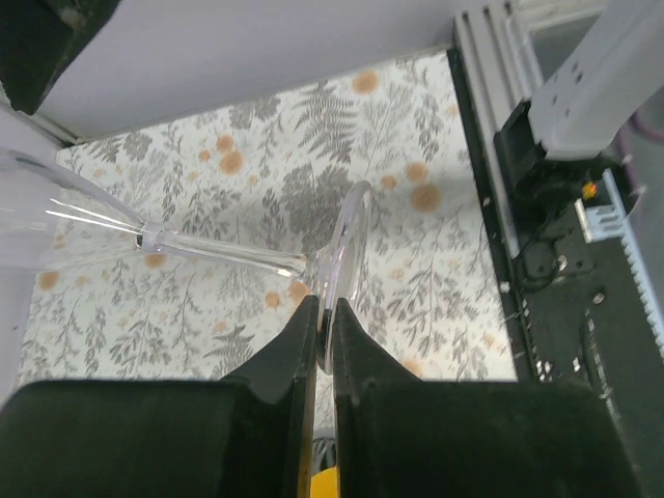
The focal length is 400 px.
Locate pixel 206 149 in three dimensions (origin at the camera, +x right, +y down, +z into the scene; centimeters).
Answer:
(-20.6, -16.9, 65.0)

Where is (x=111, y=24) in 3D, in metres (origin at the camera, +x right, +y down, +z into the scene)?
(-0.320, -0.330, 0.572)

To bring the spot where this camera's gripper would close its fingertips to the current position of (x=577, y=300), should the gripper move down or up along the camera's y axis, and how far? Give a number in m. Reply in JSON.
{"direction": "down", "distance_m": 0.032}

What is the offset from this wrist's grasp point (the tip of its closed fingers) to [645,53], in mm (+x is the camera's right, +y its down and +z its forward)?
(196, -143, 98)

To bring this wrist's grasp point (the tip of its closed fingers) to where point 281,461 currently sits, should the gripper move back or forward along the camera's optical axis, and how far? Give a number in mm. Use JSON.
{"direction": "back", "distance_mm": 94}

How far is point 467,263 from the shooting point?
1.601ft

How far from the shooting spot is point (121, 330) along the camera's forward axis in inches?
23.03

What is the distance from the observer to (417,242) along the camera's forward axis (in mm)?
513

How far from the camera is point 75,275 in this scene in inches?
25.20

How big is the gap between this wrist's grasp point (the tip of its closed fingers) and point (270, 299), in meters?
0.402

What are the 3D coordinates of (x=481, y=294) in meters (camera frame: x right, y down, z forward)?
(0.173, 0.047, 0.473)

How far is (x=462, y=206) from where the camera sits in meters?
0.510

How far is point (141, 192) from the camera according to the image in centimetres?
65.8

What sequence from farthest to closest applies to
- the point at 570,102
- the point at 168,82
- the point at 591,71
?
the point at 168,82 > the point at 570,102 > the point at 591,71

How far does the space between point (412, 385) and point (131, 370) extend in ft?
2.036

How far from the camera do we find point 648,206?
453 millimetres

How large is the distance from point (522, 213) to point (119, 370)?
0.574 metres

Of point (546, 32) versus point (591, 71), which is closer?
point (591, 71)

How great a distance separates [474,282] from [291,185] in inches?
11.31

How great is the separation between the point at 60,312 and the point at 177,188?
26.7 cm

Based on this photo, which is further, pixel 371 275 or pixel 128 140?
pixel 128 140

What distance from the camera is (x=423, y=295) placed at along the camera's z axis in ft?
1.607

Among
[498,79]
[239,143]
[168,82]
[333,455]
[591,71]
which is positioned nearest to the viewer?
[591,71]

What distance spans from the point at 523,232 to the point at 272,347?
0.446m

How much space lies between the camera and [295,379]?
0.077 metres

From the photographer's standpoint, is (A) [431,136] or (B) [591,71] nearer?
(B) [591,71]

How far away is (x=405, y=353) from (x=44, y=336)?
1.815 feet
